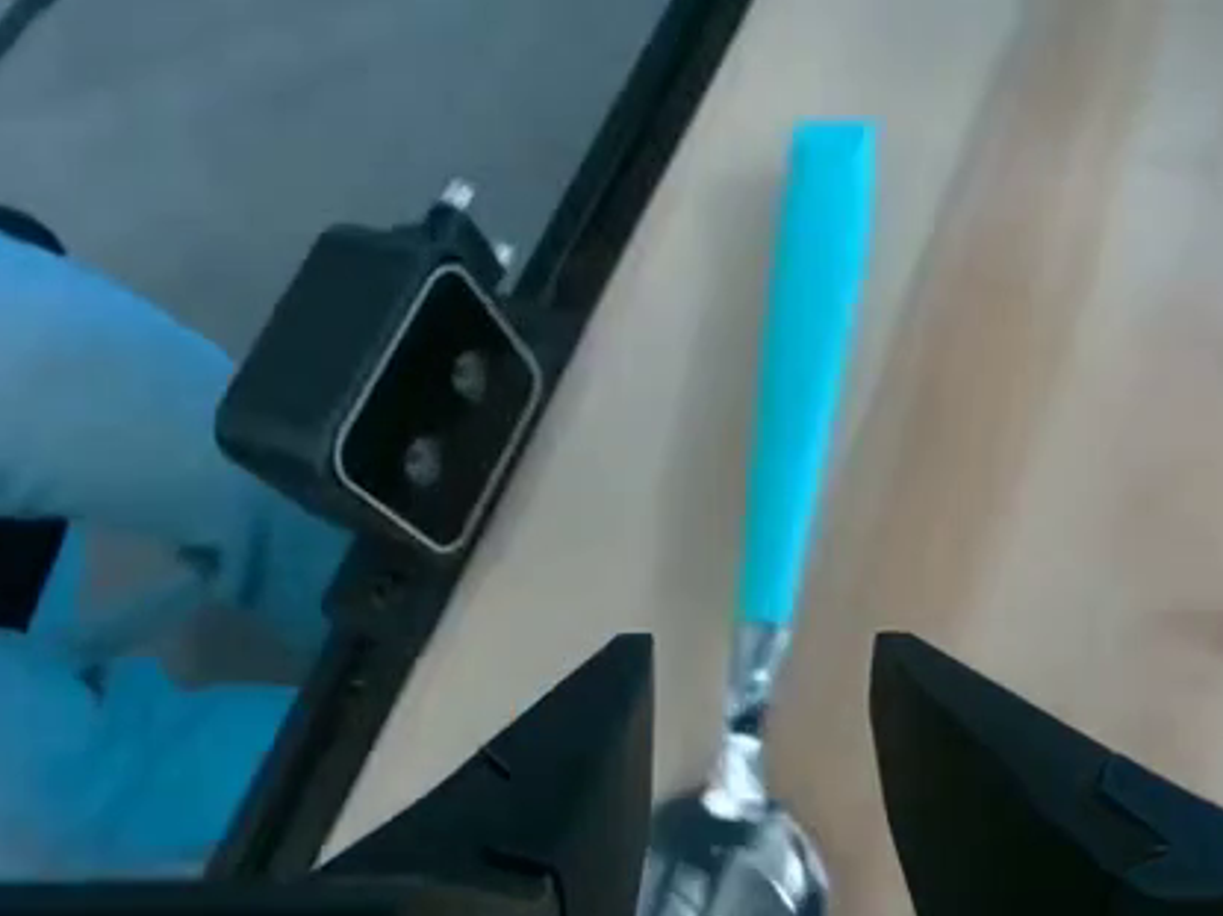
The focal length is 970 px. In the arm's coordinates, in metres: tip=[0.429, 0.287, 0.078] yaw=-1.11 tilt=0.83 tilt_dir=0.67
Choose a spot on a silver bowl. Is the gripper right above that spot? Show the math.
Silver bowl: pixel (729, 879)
Spot straight below the gripper: (838, 791)
Offset right in the image ≈ -0.018 m
Offset up in the image ≈ -0.016 m
Image right, in the arm's axes = (cos(yaw), sin(yaw)) = (cos(-1.11), sin(-1.11)) = (0.445, -0.896)
Image up, in the arm's axes = (-sin(yaw), cos(yaw)) = (0.896, 0.445)
Move = offset right × image right + offset up × image up = -0.018 × (0.445, -0.896) + (-0.016) × (0.896, 0.445) = (-0.022, 0.009) m
Target = tip + move = (0.429, 0.287) + (-0.022, 0.009) = (0.407, 0.296) m
Distance to move = √((-0.022)² + 0.009²) = 0.024 m
Lined up (within 0.02 m)? 0.024 ≥ 0.02, so no
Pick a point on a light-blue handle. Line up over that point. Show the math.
Light-blue handle: pixel (806, 349)
Spot straight below the gripper: (838, 791)
Offset right in the image ≈ 0.000 m
Offset up in the image ≈ 0.084 m
Image right, in the arm's axes = (cos(yaw), sin(yaw)) = (cos(-1.11), sin(-1.11)) = (0.445, -0.896)
Image up, in the arm's axes = (-sin(yaw), cos(yaw)) = (0.896, 0.445)
Move = offset right × image right + offset up × image up = 0.000 × (0.445, -0.896) + 0.084 × (0.896, 0.445) = (0.075, 0.037) m
Target = tip + move = (0.429, 0.287) + (0.075, 0.037) = (0.504, 0.324) m
Distance to move = √(0.075² + 0.037²) = 0.084 m
Lined up before moving (within 0.02 m)? 0.084 ≥ 0.02, so no
